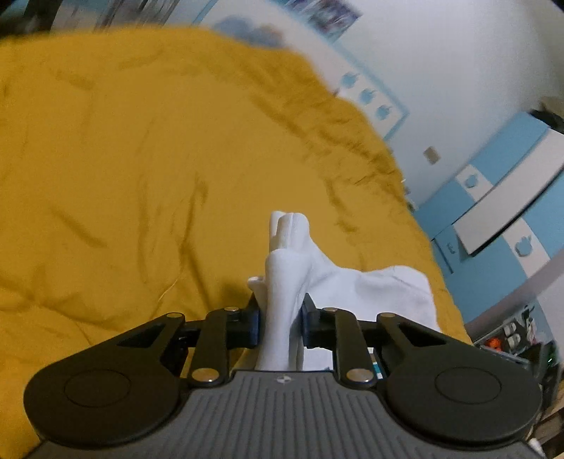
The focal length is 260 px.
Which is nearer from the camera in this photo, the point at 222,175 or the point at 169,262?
the point at 169,262

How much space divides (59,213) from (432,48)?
2.171 m

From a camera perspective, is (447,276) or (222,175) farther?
(447,276)

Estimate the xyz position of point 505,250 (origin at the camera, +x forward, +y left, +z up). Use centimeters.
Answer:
(131.0, -151.8, -10.4)

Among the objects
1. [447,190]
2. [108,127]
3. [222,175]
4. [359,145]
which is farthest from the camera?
[447,190]

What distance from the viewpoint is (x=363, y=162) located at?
3.421 feet

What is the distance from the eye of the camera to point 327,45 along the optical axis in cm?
135.5

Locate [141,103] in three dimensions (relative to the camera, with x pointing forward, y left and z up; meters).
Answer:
(0.347, 0.235, 0.218)

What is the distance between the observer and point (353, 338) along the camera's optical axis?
0.265ft

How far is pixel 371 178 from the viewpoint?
104.1 cm

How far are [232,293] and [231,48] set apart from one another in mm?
1000

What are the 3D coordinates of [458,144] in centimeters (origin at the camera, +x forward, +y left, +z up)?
(179.5, -151.3, 78.1)

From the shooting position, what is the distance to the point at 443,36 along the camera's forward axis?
4.004ft

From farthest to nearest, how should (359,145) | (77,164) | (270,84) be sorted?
(359,145) → (270,84) → (77,164)

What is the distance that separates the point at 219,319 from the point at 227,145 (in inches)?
16.14

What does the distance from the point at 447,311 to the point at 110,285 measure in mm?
849

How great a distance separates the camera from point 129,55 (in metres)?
0.410

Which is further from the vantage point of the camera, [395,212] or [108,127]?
[395,212]

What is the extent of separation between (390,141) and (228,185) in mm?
1845

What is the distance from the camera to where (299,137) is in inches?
32.15

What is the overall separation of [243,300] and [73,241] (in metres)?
0.175

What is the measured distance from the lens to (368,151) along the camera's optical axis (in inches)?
48.14

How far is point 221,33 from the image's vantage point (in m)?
0.901
